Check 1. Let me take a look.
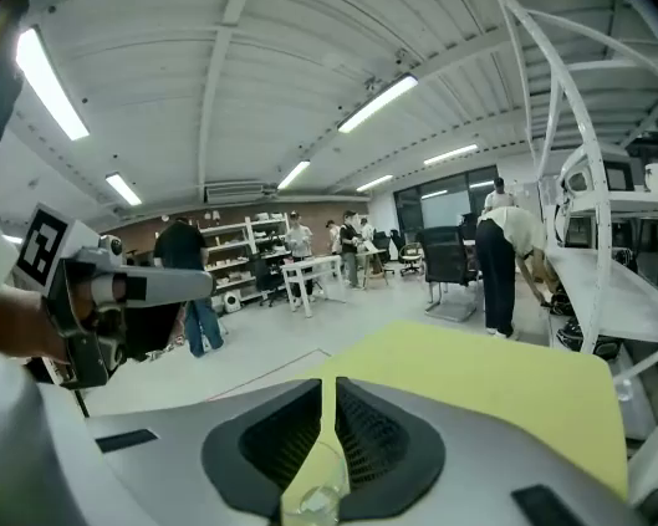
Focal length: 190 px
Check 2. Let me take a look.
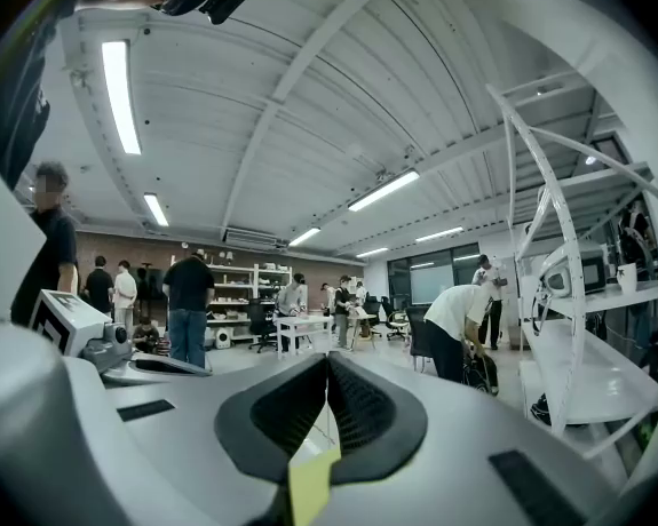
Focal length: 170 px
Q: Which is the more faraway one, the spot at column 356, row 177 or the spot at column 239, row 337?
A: The spot at column 239, row 337
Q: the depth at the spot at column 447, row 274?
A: 4.29 m
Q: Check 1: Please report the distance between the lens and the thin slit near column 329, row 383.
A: 0.36 m
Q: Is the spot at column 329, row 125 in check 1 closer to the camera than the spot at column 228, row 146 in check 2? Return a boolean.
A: False
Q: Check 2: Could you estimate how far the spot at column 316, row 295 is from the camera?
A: 5.39 m
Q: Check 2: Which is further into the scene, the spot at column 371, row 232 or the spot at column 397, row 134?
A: The spot at column 371, row 232
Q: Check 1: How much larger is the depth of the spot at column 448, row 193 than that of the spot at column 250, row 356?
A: 2.90 m
